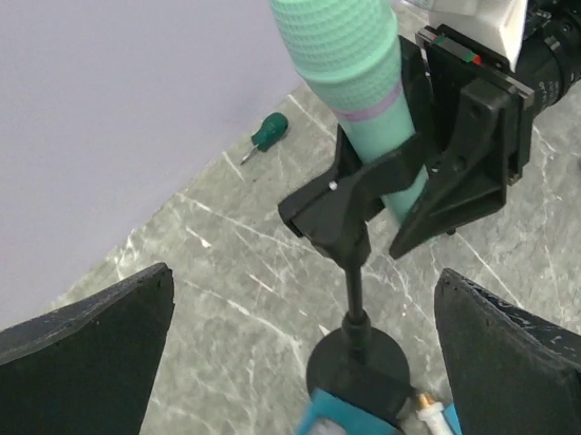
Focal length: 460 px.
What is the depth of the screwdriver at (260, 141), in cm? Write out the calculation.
True span ≈ 9.1 cm
Edge pixels: (240, 162), (284, 117)
Apparent span = √((284 - 240)² + (162 - 117)²) = 63 px
Depth = focal length · true span / apparent span = 460 · 9.1 / 63 = 66.4 cm
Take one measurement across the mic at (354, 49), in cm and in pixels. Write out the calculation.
True span ≈ 4.3 cm
Edge pixels: (298, 73), (397, 31)
Apparent span = √((397 - 298)² + (73 - 31)²) = 108 px
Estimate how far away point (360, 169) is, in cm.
23.3
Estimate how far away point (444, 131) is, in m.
0.28
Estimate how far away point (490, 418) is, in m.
0.10
